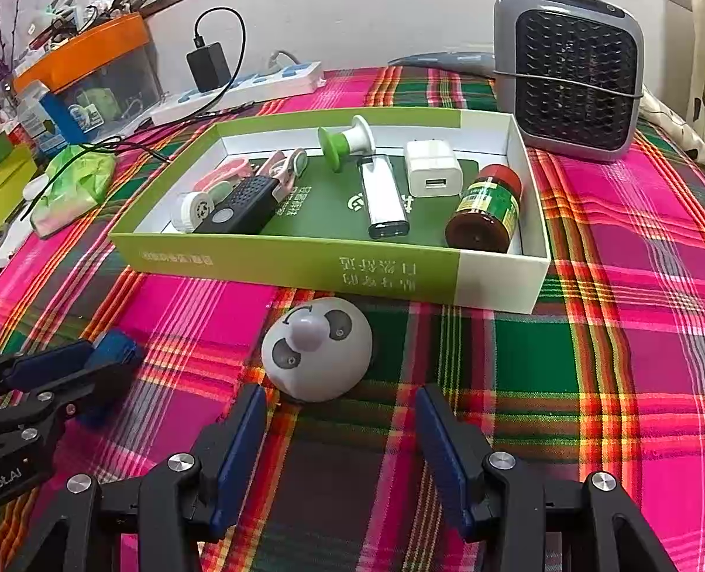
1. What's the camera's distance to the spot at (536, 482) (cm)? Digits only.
6.5
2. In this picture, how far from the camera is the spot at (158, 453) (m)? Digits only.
0.127
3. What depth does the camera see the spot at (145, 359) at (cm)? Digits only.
16.2
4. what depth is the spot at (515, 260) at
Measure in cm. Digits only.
12.8
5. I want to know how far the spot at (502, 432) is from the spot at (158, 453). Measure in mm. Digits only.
141
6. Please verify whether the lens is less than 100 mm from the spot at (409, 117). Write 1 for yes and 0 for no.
0
